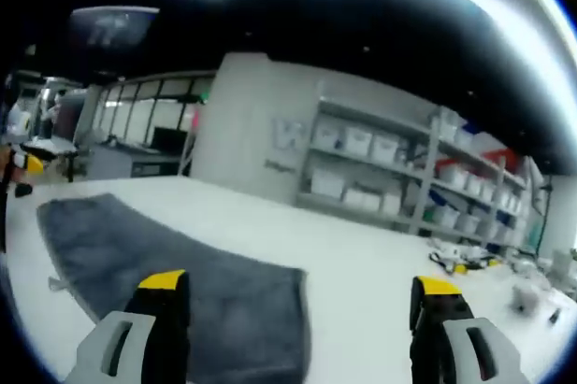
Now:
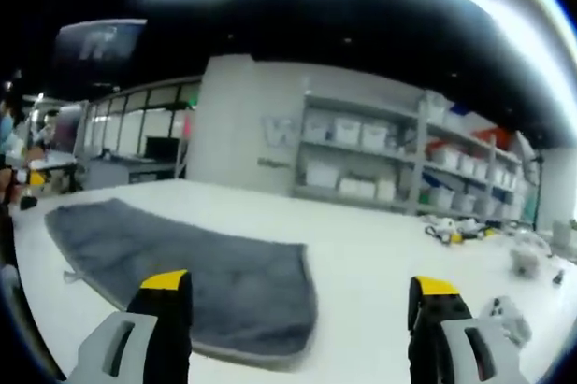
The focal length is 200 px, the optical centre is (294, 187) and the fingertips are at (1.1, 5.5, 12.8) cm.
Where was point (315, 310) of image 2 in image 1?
[308, 354]
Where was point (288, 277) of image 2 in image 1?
[282, 310]
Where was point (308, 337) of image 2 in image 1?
out of view
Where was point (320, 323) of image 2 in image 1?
[312, 368]
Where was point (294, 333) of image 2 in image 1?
[283, 380]
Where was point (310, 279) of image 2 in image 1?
[306, 315]
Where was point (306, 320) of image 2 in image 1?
[297, 366]
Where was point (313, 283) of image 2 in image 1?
[309, 320]
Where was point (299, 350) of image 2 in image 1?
out of view
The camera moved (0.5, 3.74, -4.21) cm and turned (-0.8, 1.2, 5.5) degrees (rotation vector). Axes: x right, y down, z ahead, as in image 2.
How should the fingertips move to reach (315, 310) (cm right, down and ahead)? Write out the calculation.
In image 1: (308, 354)
Lens distortion: too large to triangulate
Depth by eye ~ 22.1 cm
Right of the camera ~ 2.7 cm
Down from the camera ~ 15.9 cm
From the fingertips = (right, down, depth) - fingertips = (2.7, 15.9, 22.1) - (1.1, 5.5, 12.8) = (1.6, 10.4, 9.3) cm
Between the fingers? no
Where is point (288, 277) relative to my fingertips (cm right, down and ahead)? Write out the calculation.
In image 1: (282, 310)
Lens distortion: too large to triangulate
Depth by eye ~ 32.0 cm
Right of the camera ~ -1.1 cm
Down from the camera ~ 15.6 cm
From the fingertips = (right, down, depth) - fingertips = (-1.1, 15.6, 32.0) - (1.1, 5.5, 12.8) = (-2.2, 10.1, 19.2) cm
Between the fingers? no
